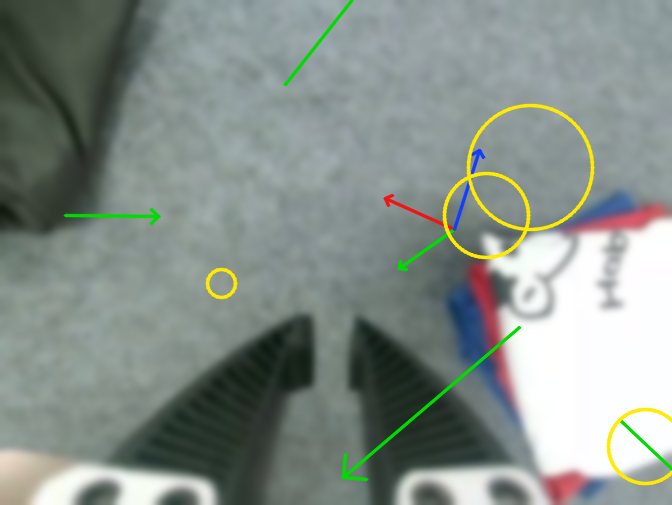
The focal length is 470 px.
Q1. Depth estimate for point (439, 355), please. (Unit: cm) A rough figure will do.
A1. 31 cm

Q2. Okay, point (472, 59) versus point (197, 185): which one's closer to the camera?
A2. point (197, 185)

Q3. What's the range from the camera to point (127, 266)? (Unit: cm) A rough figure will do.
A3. 27 cm

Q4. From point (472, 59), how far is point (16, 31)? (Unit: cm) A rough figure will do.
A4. 28 cm

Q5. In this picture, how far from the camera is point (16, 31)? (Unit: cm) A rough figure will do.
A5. 25 cm

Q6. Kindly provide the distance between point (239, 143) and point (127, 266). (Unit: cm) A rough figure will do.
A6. 10 cm

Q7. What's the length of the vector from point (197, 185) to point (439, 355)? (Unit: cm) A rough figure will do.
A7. 19 cm

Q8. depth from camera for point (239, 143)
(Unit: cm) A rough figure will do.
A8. 29 cm

